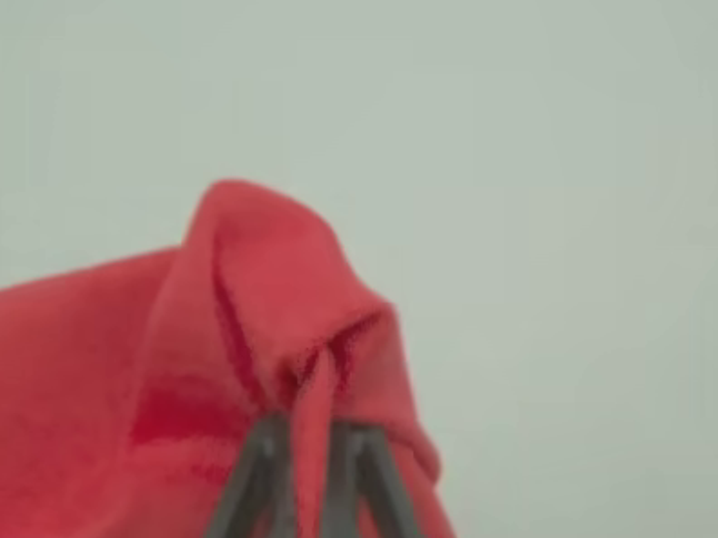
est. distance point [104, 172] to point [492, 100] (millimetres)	179
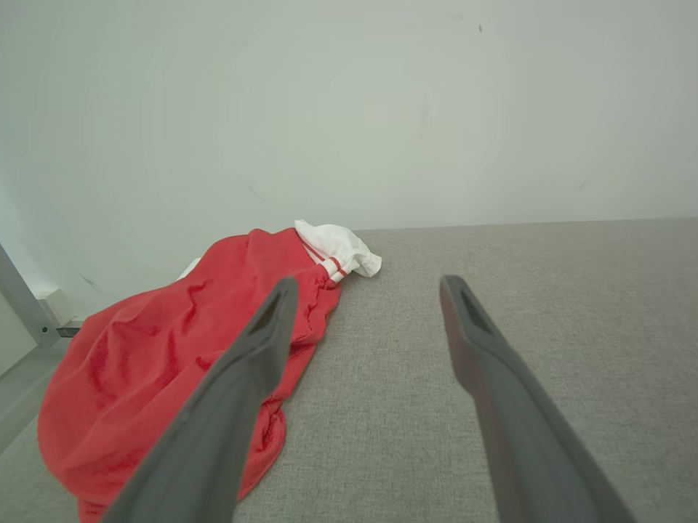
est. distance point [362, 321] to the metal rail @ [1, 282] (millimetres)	842
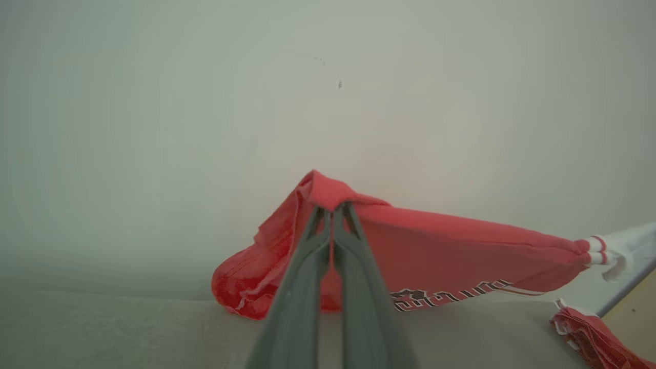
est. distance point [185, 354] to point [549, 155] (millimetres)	690
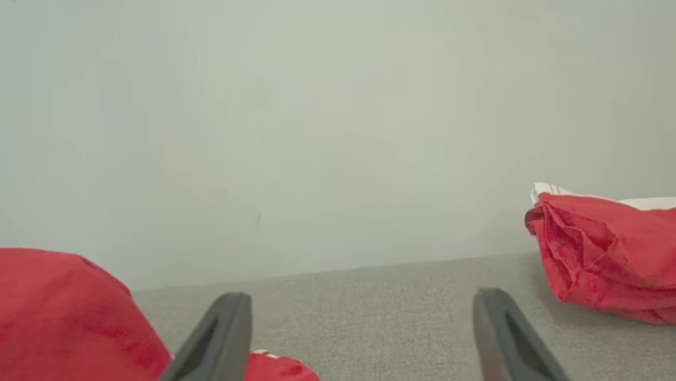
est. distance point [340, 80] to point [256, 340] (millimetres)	302
